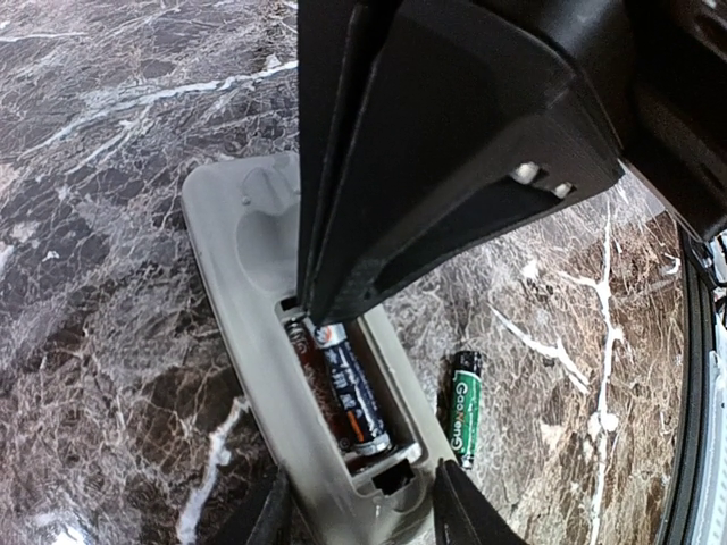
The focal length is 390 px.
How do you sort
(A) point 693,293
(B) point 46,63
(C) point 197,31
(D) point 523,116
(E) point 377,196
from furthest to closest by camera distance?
(A) point 693,293 > (C) point 197,31 > (B) point 46,63 > (E) point 377,196 > (D) point 523,116

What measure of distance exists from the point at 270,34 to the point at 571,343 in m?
0.23

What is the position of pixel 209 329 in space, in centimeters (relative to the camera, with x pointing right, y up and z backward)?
(-4.4, -1.7, -11.3)

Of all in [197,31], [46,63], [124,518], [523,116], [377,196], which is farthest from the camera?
[197,31]

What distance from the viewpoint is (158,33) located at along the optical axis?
159 mm

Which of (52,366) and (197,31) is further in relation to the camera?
(197,31)

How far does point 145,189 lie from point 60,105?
2.56 inches

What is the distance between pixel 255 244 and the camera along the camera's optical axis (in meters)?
0.11

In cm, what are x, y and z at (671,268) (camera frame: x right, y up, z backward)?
(28.2, 0.5, -26.6)

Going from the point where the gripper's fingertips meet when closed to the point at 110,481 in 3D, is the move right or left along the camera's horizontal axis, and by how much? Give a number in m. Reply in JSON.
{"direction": "left", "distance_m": 0.070}

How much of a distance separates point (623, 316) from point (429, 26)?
0.770 ft

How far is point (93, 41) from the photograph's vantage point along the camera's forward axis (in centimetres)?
14.2

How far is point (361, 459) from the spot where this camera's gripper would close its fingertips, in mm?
6

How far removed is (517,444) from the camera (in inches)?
5.35

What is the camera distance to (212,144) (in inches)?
5.60

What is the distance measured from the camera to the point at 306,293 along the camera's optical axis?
0.09 metres

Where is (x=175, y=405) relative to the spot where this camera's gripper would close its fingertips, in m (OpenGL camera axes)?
(-0.054, 0.016, -0.008)

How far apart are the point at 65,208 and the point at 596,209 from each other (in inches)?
12.05

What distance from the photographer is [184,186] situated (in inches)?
4.35

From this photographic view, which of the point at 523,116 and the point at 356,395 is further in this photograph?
the point at 356,395

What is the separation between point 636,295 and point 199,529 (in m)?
0.28

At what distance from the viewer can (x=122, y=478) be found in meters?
0.09

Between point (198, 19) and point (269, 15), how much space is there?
0.148ft

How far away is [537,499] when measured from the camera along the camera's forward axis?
128mm

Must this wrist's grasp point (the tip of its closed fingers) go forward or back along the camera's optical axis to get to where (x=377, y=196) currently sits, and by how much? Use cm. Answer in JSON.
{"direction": "back", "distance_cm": 3.7}

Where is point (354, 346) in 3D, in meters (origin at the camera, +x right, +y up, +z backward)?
(0.000, -0.021, -0.111)
